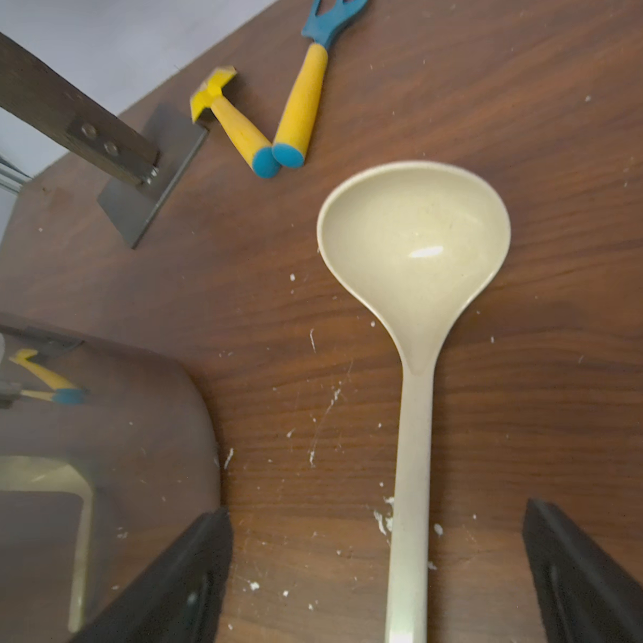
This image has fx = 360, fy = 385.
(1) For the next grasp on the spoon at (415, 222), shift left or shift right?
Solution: Right.
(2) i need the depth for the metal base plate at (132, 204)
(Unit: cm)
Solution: 41.4 centimeters.
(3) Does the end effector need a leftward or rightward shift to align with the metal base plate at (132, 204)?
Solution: Left.
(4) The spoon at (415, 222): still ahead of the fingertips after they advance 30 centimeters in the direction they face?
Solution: Nope.
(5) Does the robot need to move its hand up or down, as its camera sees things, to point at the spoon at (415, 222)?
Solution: Up.
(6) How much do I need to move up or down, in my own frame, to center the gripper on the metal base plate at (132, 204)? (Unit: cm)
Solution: 1.7 centimeters up.
